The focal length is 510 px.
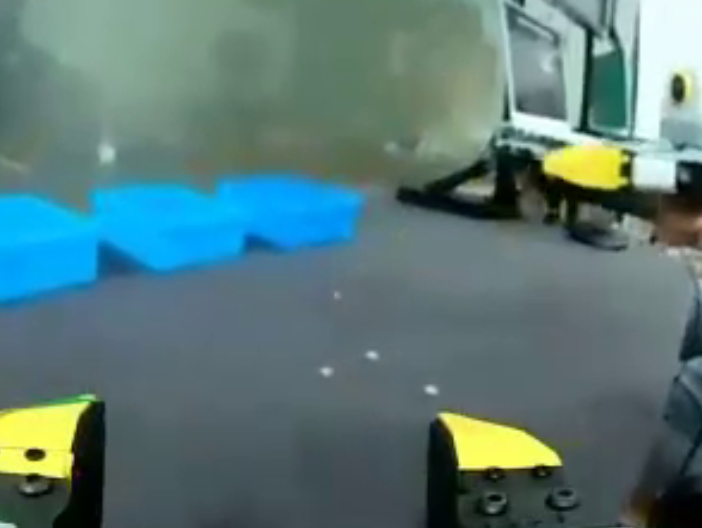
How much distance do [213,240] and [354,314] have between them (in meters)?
0.170

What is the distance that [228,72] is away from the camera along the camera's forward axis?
0.761 m

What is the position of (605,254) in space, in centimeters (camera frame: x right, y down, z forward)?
(37.5, -0.3, 68.0)

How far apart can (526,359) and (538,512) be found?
30.9cm

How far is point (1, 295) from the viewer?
327mm

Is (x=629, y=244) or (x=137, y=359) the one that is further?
(x=629, y=244)

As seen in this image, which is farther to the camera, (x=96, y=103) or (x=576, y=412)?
(x=96, y=103)

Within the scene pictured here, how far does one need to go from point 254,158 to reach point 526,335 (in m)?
0.599

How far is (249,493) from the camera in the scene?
0.211 metres

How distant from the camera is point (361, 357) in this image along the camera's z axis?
351mm

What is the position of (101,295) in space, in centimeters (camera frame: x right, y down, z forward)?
(-20.7, 3.0, 38.8)

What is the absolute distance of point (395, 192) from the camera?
40.30 inches

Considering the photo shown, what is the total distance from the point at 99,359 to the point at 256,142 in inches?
24.25

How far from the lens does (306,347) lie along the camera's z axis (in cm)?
35.7

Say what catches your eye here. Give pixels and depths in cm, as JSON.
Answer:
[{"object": "dark table", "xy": [282, 409], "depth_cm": 28.0}]

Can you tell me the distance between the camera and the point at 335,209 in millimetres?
603

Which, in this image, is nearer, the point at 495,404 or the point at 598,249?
the point at 495,404

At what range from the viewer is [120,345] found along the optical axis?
31.8cm
